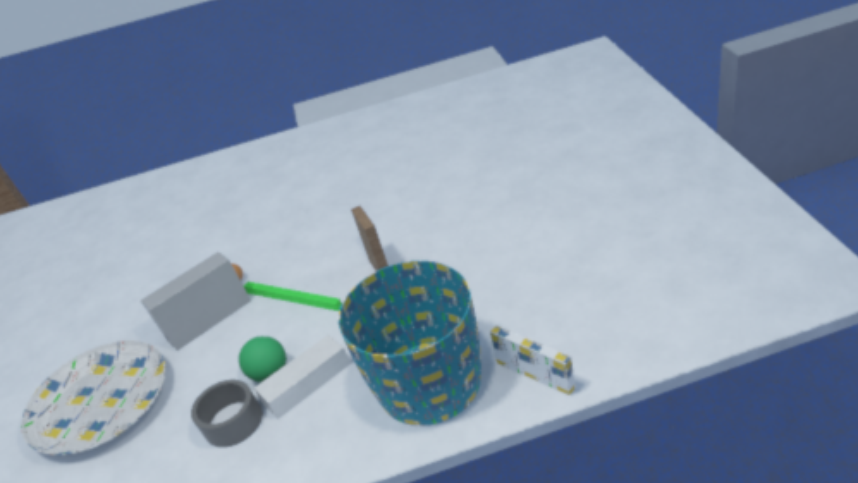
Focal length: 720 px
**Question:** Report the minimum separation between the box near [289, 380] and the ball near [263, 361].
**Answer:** 1.0 cm.

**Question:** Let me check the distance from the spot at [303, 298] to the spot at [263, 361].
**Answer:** 18.7 cm.

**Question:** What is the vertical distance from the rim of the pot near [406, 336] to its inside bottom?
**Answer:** 16.2 cm.

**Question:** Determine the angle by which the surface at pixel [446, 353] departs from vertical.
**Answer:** 1 deg.

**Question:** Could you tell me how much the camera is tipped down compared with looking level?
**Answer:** 37 deg.

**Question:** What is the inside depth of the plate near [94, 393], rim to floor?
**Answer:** 2.2 cm.

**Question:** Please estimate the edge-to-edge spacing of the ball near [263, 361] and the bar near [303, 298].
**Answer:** 11.9 cm.

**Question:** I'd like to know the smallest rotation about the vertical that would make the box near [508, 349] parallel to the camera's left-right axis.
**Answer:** 40 deg.

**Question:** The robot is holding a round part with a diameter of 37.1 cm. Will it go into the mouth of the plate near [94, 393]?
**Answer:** No.

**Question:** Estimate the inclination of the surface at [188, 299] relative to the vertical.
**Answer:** 0 deg.

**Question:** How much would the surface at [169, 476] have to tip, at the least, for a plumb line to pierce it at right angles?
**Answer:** 0 deg.

